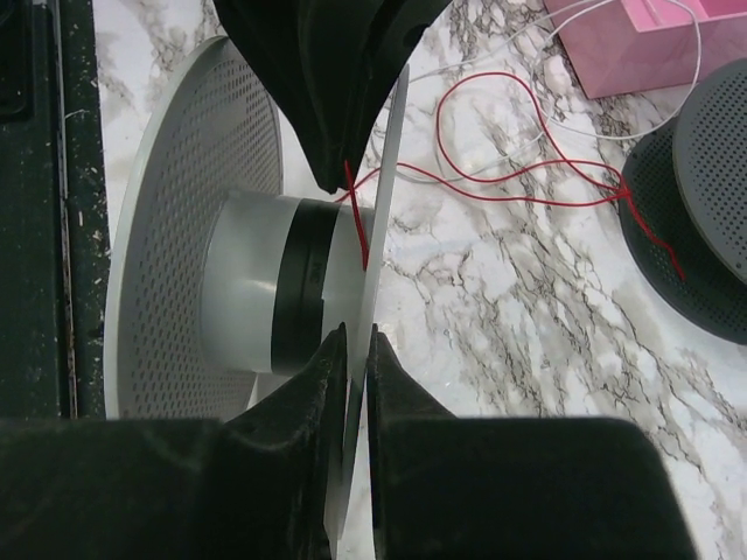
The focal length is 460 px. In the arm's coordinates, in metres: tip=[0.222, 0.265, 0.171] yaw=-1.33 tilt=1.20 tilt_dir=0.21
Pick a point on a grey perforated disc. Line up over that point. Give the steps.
Grey perforated disc: pixel (211, 140)
Spot straight below the gripper: (357, 343)
Offset right in the picture ≈ -0.053 m
Offset up in the picture ≈ 0.071 m
Picture right, in the arm's axes = (cos(yaw), sin(yaw)) = (cos(-1.33), sin(-1.33)) = (0.238, -0.971)
Picture up, in the arm's axes = (-sin(yaw), cos(yaw)) = (0.971, 0.238)
Move = offset right · picture right + offset up · picture up = -0.053 · (0.238, -0.971) + 0.071 · (0.971, 0.238) = (0.056, 0.068) m
New position = tip + move = (0.222, 0.265) + (0.056, 0.068) = (0.278, 0.333) m
Length of the move = √(0.056² + 0.068²) = 0.088 m
Lined up already (within 0.02 m)? 0.088 ≥ 0.02, so no
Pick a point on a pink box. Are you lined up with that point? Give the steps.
Pink box: pixel (632, 46)
Spot straight below the gripper: (357, 343)
Offset right in the picture ≈ 0.196 m
Offset up in the picture ≈ 0.230 m
Picture right, in the arm's axes = (cos(yaw), sin(yaw)) = (cos(-1.33), sin(-1.33)) = (0.238, -0.971)
Picture up, in the arm's axes = (-sin(yaw), cos(yaw)) = (0.971, 0.238)
Move = offset right · picture right + offset up · picture up = 0.196 · (0.238, -0.971) + 0.230 · (0.971, 0.238) = (0.270, -0.136) m
New position = tip + move = (0.222, 0.265) + (0.270, -0.136) = (0.492, 0.129) m
Length of the move = √(0.270² + (-0.136)²) = 0.302 m
Lined up (within 0.02 m)? 0.302 ≥ 0.02, so no
